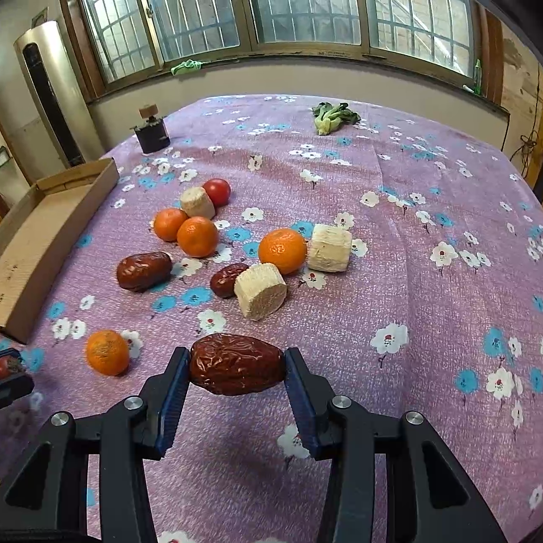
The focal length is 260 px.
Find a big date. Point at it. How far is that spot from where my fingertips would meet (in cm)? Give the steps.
Where the fingertips would meet: at (237, 358), depth ≈ 12.9 cm
Big date: at (227, 364), depth ≈ 10.4 cm
Forward = object depth − fingertip depth = 10.4 − 12.9 = -2.5 cm
Right of the fingertips ≈ -0.4 cm
Down from the fingertips ≈ -0.4 cm
Distance = √(forward² + right² + down²) = √((-2.5)² + (-0.4)² + (-0.4)²) = 2.6 cm
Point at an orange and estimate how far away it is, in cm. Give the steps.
Pixel: (282, 247)
Opposite edges: (263, 237), (304, 261)
Span in pixels = √((304 − 263)² + (261 − 237)²) = 48 px
Real span ≈ 3.5 cm
Depth = focal length × real span / span in pixels = 260 × 3.5 / 48 = 19.0 cm
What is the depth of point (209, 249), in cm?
21.0
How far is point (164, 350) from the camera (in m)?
0.17
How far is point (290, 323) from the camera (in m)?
0.17
